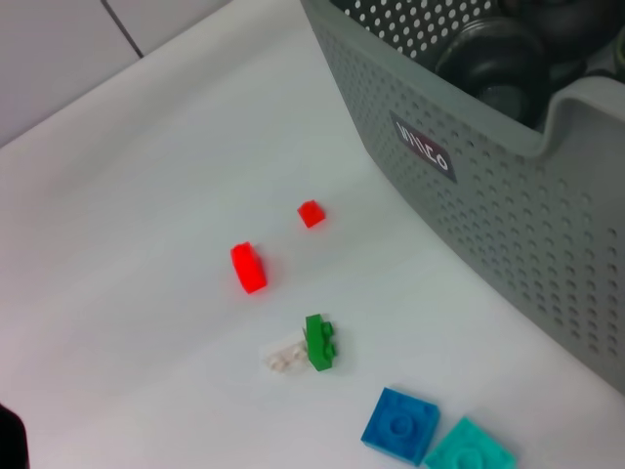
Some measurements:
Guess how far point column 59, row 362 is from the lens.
45.5 cm.
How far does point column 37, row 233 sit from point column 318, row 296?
33.3 cm.
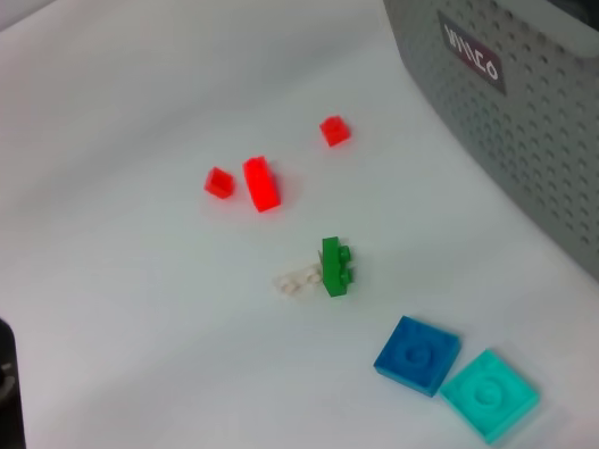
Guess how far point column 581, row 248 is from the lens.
32.4 cm.
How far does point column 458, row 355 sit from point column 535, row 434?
5.2 cm.
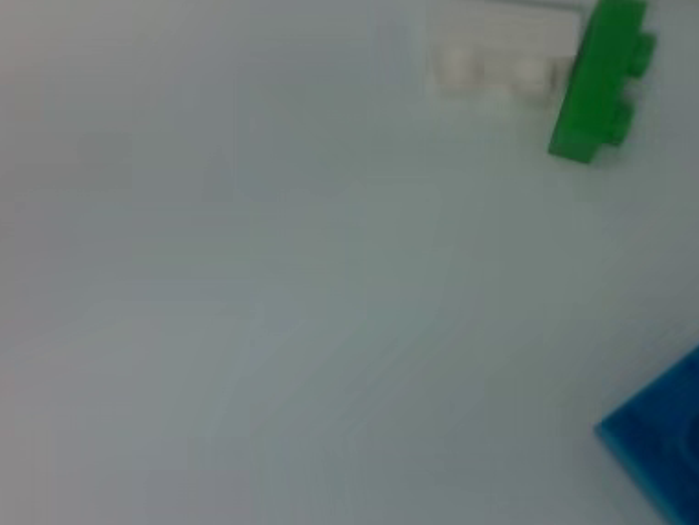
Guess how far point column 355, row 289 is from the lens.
23.0 cm.
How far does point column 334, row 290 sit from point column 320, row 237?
1.2 cm.
